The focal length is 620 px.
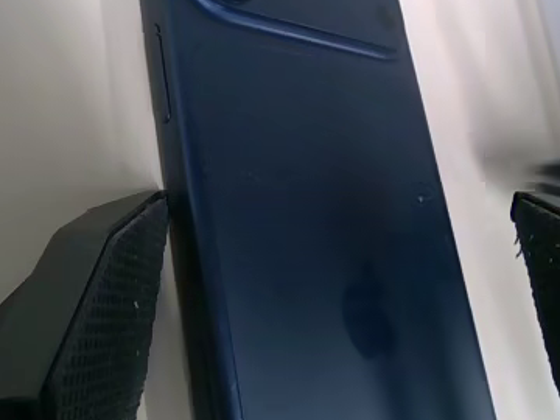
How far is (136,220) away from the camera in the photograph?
0.090 metres

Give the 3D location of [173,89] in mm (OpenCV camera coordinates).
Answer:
(-18, -21, 106)

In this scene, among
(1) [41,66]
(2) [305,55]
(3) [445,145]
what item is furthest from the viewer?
(3) [445,145]

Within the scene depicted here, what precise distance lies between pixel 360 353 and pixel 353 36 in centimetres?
7.1

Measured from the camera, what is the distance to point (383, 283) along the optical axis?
0.420 ft

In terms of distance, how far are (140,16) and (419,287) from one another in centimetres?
8.0

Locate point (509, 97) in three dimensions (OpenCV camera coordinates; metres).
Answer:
(0.077, -0.038, 0.202)

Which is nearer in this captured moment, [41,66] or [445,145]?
[41,66]

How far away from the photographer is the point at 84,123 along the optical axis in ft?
0.318

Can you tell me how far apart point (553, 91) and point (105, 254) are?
202mm

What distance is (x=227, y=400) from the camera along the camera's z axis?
0.095m

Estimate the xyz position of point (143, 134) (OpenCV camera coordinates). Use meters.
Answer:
(-0.023, -0.013, 0.105)

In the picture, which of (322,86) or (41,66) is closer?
(41,66)

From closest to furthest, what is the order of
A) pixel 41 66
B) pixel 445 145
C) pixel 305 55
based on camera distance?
pixel 41 66, pixel 305 55, pixel 445 145

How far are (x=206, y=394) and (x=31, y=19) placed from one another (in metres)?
0.065

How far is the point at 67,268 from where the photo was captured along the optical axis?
74 millimetres

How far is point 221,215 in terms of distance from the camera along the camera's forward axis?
0.103 meters

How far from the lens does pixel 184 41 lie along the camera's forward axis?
0.355 feet

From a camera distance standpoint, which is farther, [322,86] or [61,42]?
[322,86]

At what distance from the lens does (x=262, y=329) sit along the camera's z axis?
0.338 feet

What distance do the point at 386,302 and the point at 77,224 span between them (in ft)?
0.221

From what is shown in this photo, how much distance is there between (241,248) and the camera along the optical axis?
10.4 centimetres

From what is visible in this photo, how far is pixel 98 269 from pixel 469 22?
0.162 metres
